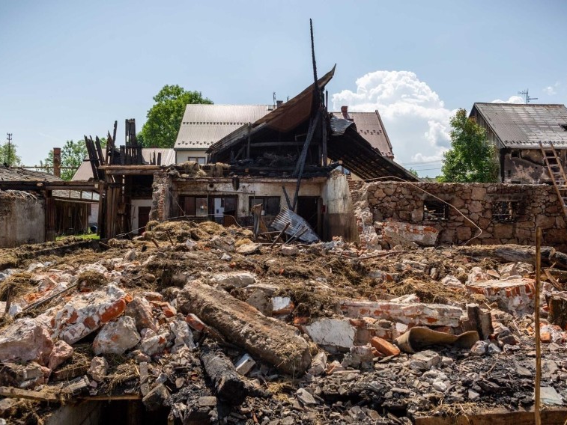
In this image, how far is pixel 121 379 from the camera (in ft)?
11.8

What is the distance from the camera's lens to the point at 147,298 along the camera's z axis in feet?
16.2

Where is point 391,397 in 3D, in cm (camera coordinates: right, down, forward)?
(96, 165, 344)

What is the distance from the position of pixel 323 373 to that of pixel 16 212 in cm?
1256

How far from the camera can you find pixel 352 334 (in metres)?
4.47

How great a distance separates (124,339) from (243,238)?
6.08 metres

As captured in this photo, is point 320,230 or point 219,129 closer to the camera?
point 320,230

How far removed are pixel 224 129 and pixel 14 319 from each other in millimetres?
21628

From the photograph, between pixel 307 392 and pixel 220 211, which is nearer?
pixel 307 392

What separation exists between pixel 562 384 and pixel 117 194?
14.6 meters

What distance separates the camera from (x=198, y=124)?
82.9 ft

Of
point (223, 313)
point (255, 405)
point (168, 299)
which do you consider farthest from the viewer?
point (168, 299)

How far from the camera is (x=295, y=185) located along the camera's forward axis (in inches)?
557

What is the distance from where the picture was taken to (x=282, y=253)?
776 cm

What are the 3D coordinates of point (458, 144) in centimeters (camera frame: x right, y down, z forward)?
(988, -387, 2169)

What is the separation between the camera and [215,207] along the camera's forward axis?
15165 millimetres

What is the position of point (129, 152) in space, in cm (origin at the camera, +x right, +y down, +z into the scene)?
(-677, -266, 1730)

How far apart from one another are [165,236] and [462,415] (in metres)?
7.88

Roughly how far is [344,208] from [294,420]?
8365 mm

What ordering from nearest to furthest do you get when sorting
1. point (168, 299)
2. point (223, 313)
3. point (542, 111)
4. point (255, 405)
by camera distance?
point (255, 405)
point (223, 313)
point (168, 299)
point (542, 111)

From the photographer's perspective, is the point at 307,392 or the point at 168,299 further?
the point at 168,299

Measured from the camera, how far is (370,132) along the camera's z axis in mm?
25114

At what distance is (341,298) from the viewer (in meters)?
5.31
